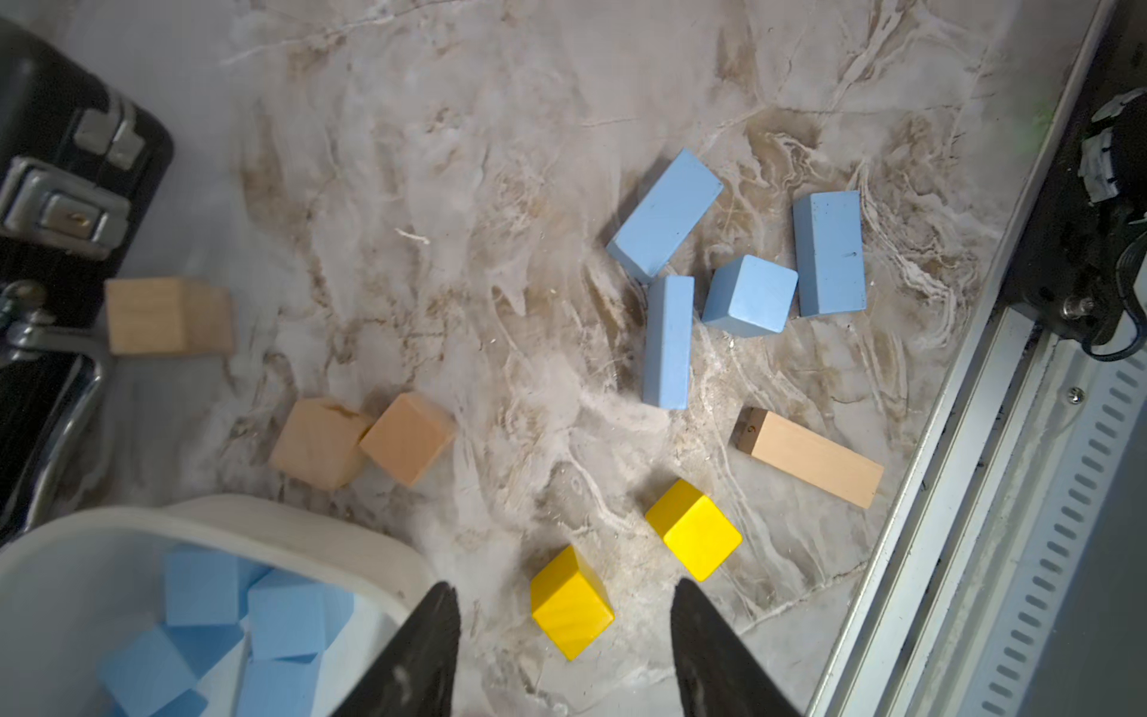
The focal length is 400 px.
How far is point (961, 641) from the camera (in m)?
0.24
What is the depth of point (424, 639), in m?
0.07
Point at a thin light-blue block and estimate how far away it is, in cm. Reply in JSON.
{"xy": [671, 210], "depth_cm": 20.6}
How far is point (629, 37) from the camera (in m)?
0.22
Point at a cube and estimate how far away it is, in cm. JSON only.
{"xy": [571, 608], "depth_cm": 18.8}
